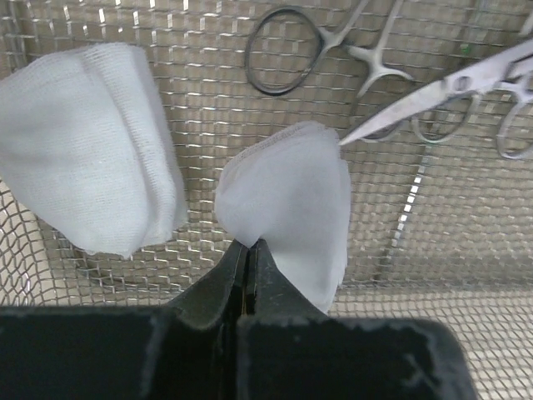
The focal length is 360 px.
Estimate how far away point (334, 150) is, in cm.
13.1
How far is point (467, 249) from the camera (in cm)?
18.3
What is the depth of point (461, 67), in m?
0.12
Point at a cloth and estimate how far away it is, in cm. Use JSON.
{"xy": [66, 127], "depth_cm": 11.1}
